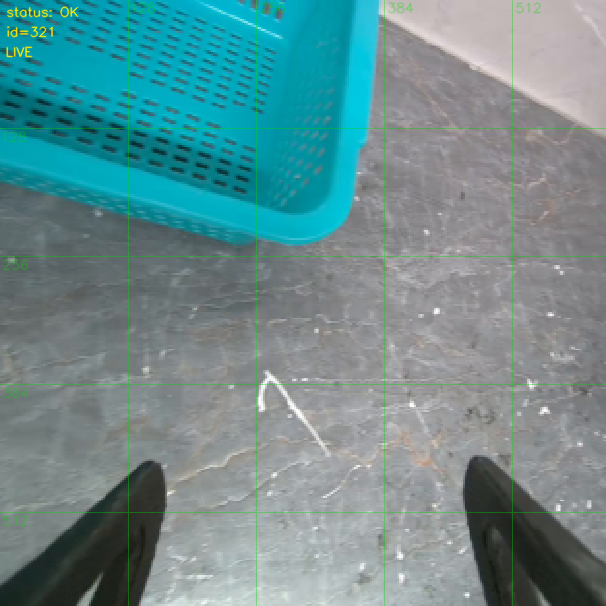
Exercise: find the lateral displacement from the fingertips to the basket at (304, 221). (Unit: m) left: 0.003
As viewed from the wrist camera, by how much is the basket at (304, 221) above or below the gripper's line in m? up: 0.045
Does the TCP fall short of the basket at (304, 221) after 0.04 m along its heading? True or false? true
